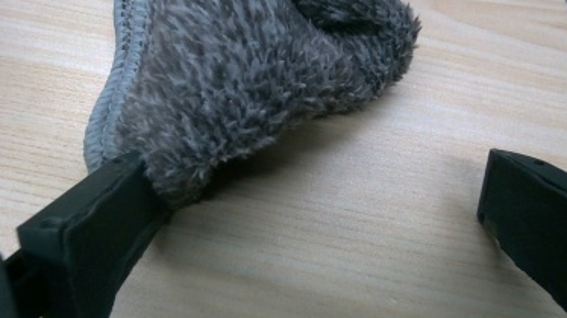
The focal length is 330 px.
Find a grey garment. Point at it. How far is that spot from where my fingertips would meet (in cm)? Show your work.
Where the fingertips would meet: pixel (318, 156), depth ≈ 11.2 cm
Grey garment: pixel (267, 40), depth ≈ 6.8 cm
Ahead = object depth − fingertip depth = 6.8 − 11.2 = -4.4 cm
Right of the fingertips ≈ -1.4 cm
Down from the fingertips ≈ -2.7 cm
Total distance = √(ahead² + right² + down²) = √((-4.4)² + (-1.4)² + (-2.7)²) = 5.3 cm
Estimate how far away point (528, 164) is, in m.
0.073
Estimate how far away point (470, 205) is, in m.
0.102
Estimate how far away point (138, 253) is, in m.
0.072
